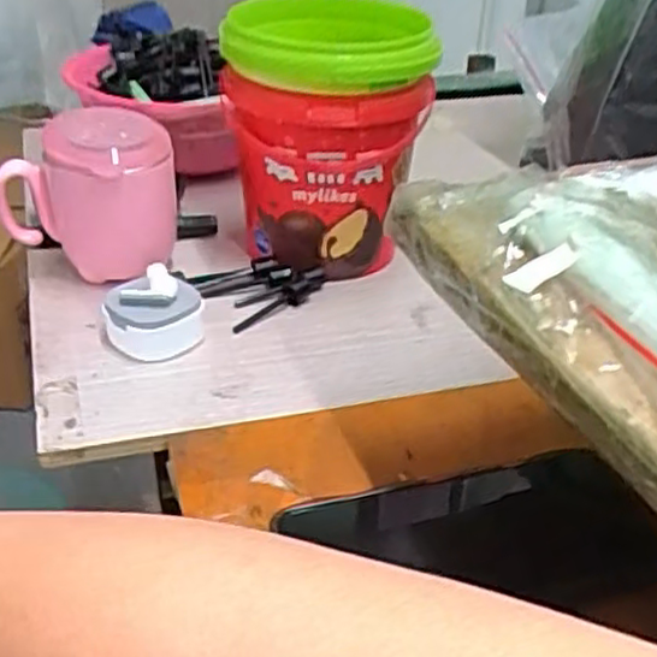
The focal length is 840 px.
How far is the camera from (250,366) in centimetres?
49.4

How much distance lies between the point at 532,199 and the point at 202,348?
244mm

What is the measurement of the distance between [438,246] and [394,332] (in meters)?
0.197

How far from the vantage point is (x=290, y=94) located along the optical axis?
511mm

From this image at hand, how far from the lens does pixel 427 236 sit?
1.137 feet

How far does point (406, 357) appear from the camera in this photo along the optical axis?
502 mm

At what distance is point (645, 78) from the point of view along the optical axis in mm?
437

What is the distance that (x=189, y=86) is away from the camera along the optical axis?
707 millimetres

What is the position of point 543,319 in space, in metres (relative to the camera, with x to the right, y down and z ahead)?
(0.071, -0.002, 0.282)

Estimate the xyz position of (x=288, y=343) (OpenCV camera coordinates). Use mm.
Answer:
(-25, 10, 513)

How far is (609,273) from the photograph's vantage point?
280mm

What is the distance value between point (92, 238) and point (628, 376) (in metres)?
0.403

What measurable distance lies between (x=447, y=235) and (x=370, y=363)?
0.168 metres

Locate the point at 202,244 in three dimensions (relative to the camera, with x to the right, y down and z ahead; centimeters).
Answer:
(-9.1, -5.9, 61.9)

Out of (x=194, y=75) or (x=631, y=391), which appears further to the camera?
(x=194, y=75)

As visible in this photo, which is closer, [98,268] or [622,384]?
[622,384]

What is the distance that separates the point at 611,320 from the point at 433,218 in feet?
0.343

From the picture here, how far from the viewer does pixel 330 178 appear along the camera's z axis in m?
0.541

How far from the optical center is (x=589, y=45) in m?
0.472

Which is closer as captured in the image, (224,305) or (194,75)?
(224,305)

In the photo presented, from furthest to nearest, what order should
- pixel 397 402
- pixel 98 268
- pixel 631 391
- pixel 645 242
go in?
pixel 98 268
pixel 397 402
pixel 645 242
pixel 631 391

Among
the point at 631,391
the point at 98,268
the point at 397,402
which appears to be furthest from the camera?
the point at 98,268

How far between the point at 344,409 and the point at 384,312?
0.109m
